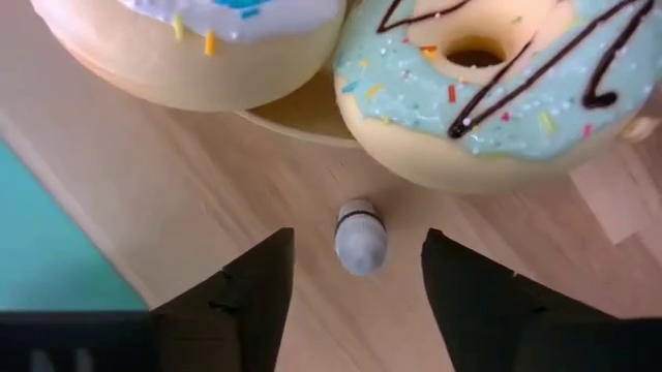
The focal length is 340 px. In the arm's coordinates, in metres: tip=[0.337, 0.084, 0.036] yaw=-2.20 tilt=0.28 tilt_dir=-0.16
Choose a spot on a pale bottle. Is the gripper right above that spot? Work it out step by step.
Pale bottle: at (360, 235)
Going straight down, the gripper lands at: (364, 246)
Gap right in the image ≈ -0.002 m
Gap up in the image ≈ 0.005 m
Image right, in the arm's axes = (cos(yaw), sin(yaw)) = (cos(-2.20), sin(-2.20)) = (-0.589, -0.808)
Image up, in the arm's axes = (-sin(yaw), cos(yaw)) = (0.808, -0.589)
Move = gap right * image right + gap up * image up = -0.002 * (-0.589, -0.808) + 0.005 * (0.808, -0.589) = (0.005, -0.001) m
Target = tip + move = (0.337, 0.084) + (0.005, -0.001) = (0.342, 0.083) m
Distance to move = sqrt(0.005^2 + (-0.001)^2) = 0.005 m
Lined up (within 0.02 m)? 0.005 < 0.02, so yes
